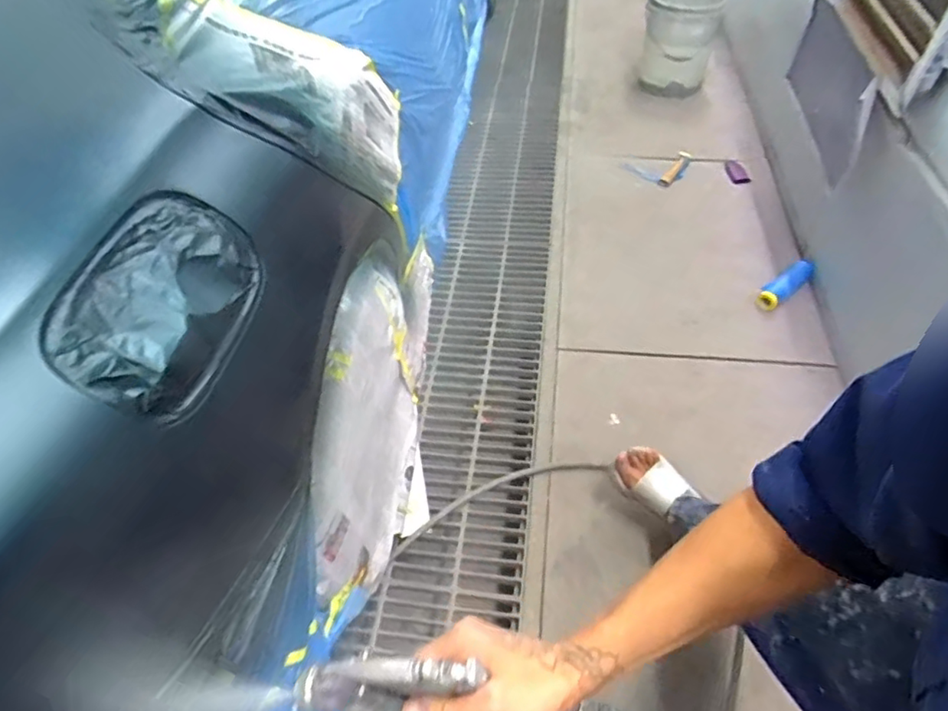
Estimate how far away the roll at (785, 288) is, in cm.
170.3
